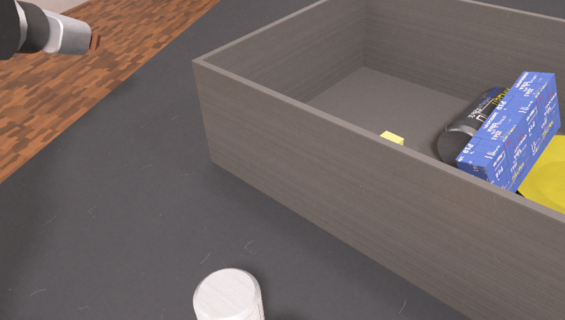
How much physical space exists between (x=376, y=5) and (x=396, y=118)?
0.722ft

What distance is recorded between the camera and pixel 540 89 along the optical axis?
1.848ft

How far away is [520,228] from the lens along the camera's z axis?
37.4 centimetres

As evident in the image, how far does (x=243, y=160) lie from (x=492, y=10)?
438 millimetres

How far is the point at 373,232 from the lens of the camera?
51.1cm

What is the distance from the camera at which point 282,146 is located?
55.2 cm

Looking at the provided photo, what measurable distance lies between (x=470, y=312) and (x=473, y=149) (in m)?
0.19

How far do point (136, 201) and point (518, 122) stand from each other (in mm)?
508

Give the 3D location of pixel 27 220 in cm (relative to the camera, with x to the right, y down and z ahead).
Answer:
(-34.9, 8.3, 62.4)

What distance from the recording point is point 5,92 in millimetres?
2381

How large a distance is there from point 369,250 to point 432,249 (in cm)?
9.1

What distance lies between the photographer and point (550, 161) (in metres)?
0.65

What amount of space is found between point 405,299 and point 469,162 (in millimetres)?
174

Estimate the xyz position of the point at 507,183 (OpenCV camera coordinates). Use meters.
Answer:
(0.276, 0.029, 0.556)

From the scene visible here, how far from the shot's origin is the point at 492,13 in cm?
68.6

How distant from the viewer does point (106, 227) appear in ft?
1.99

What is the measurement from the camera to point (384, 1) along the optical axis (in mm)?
802

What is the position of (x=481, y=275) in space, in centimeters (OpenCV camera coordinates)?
(18.9, 10.9, 43.0)
